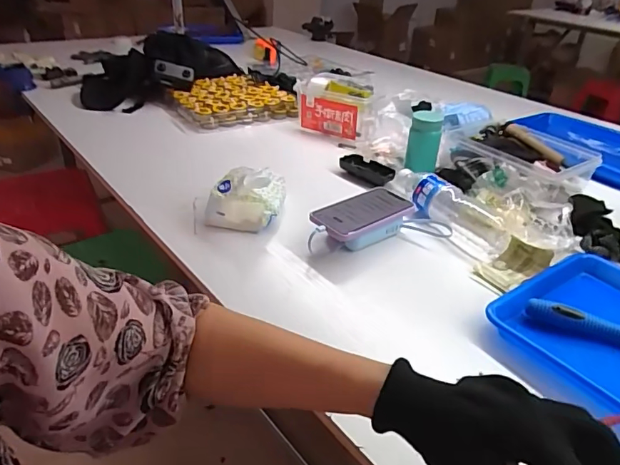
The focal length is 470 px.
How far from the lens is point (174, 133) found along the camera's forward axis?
3.474 feet

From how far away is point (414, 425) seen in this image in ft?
0.988

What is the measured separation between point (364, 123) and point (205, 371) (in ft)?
2.877

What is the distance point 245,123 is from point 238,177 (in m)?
0.418

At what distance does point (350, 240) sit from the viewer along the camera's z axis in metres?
0.661

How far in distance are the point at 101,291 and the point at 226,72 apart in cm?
116.9

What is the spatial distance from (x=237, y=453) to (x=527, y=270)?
34.44 inches

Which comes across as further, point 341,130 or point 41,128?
point 41,128

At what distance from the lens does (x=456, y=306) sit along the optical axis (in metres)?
0.609

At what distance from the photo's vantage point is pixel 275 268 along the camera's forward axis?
652 millimetres

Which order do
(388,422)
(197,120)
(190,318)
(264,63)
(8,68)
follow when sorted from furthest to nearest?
1. (264,63)
2. (8,68)
3. (197,120)
4. (190,318)
5. (388,422)

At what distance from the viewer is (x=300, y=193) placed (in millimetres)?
836

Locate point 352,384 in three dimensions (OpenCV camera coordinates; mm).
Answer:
(28, 102, 317)

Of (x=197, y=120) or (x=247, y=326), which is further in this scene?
(x=197, y=120)

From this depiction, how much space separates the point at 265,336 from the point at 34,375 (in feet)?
0.523

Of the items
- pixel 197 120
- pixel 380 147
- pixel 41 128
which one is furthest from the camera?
pixel 41 128

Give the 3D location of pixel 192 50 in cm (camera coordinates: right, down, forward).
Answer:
(-33.2, -51.5, 133.5)

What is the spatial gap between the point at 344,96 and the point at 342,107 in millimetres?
25

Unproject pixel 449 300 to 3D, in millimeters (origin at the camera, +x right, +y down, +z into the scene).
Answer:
(185, 90, 624)

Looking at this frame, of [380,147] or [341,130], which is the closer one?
[380,147]

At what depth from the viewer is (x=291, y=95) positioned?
3.838ft

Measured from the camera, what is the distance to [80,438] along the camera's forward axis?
13.74 inches

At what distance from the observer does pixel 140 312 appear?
315 mm
